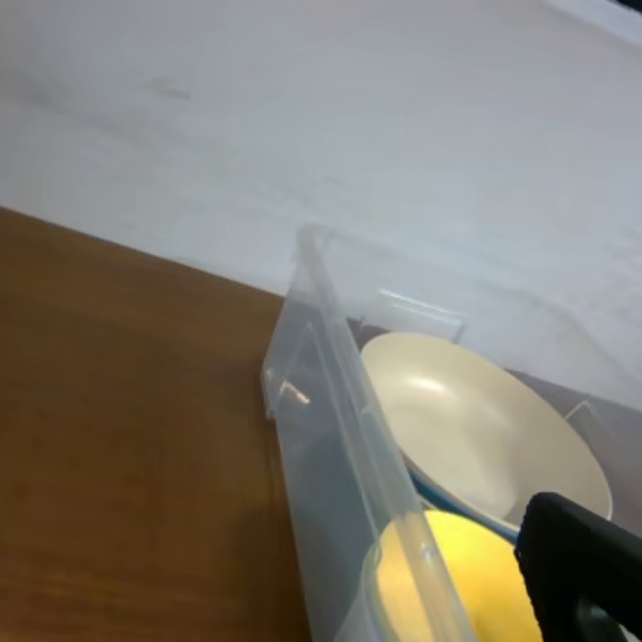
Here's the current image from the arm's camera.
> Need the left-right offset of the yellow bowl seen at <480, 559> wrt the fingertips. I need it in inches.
right: 5.1
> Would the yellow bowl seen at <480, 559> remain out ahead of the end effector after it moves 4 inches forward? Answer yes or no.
yes
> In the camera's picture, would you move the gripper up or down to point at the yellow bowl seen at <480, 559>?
down
